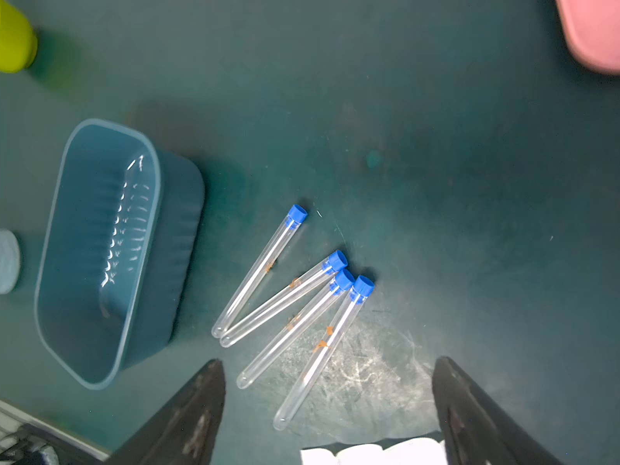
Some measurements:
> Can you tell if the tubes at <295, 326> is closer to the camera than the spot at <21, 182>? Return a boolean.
true
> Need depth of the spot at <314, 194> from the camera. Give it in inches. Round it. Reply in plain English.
The camera is separated from the spot at <314, 194> by 10 inches.
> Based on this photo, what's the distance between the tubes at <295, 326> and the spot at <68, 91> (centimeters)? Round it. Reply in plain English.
A string stretched from the tubes at <295, 326> to the spot at <68, 91> would measure 52 centimeters.
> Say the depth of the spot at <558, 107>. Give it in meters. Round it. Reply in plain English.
The z-distance from the camera to the spot at <558, 107> is 0.17 meters.
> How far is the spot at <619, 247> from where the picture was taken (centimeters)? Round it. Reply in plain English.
The distance between the lens and the spot at <619, 247> is 16 centimeters.
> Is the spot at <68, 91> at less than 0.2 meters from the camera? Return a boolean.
false
